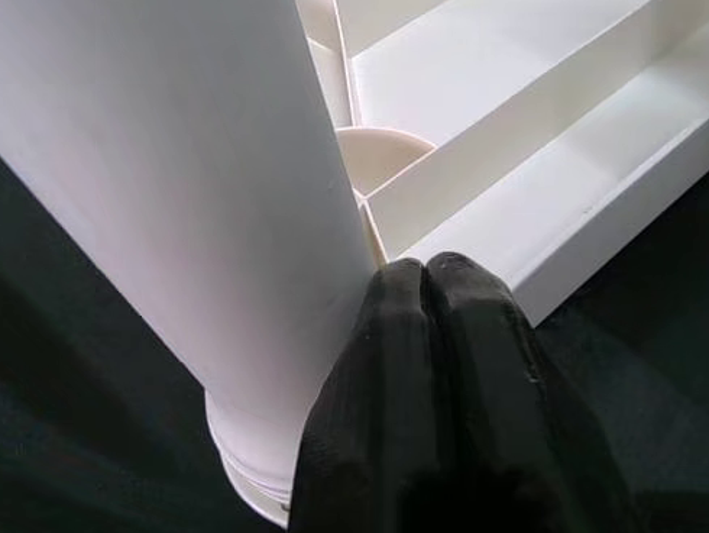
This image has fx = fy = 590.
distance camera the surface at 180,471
Roughly 15.9 cm.
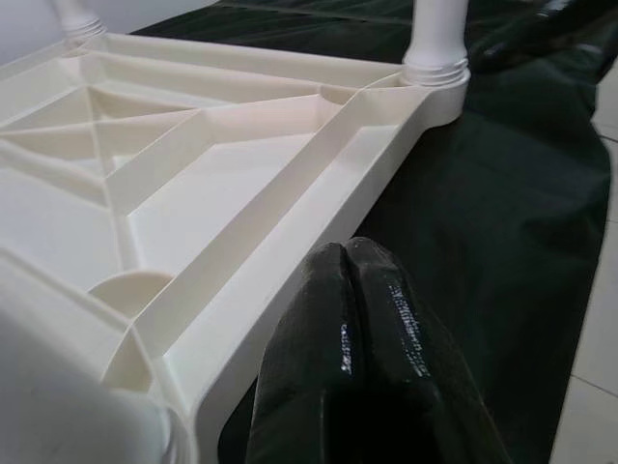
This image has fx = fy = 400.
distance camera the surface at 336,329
Roughly 6.2 cm.
